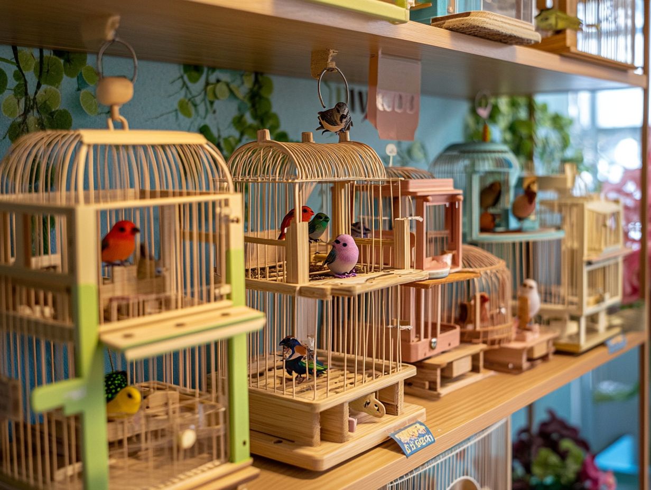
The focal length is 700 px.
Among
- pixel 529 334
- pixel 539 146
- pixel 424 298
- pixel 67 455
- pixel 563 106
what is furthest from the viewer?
pixel 563 106

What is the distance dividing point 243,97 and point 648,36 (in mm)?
1206

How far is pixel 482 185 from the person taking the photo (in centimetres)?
212

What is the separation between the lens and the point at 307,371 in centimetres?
118

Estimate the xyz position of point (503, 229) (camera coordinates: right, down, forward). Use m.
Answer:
(0.47, -0.04, 1.85)

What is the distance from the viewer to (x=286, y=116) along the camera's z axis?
1625mm

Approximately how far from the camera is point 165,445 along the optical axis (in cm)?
97

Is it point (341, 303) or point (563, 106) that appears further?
point (563, 106)

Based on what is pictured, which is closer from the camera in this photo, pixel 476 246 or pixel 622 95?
pixel 476 246

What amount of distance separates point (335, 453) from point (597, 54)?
1223 mm

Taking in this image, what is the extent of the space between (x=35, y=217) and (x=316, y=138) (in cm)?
75

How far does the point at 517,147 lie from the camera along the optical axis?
94.7 inches

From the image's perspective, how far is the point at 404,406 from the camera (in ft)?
4.31

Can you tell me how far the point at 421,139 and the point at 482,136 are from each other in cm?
18

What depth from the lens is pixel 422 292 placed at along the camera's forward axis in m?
1.45

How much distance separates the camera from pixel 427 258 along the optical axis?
56.0 inches

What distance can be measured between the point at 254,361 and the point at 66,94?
0.58m

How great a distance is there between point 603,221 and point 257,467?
48.4 inches

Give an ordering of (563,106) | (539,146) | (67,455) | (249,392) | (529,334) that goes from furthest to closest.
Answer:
(563,106) > (539,146) > (529,334) > (249,392) > (67,455)

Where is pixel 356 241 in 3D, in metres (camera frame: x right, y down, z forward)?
(0.06, -0.01, 1.32)

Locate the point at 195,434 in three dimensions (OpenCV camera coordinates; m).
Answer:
(-0.17, 0.25, 0.94)

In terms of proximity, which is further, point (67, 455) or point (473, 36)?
point (473, 36)

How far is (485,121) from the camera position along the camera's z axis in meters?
2.28
